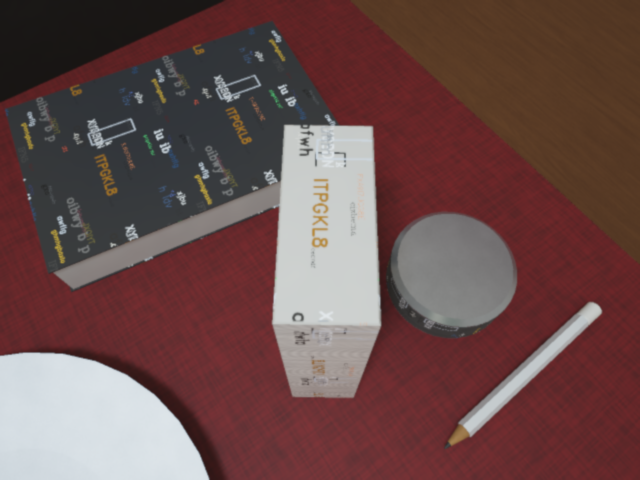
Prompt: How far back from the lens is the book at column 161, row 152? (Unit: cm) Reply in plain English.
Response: 37.2 centimeters or so.

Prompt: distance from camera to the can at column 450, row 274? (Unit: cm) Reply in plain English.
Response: Somewhere near 32.8 centimeters.

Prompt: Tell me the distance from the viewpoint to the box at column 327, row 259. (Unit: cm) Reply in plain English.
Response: Approximately 19.4 centimeters.

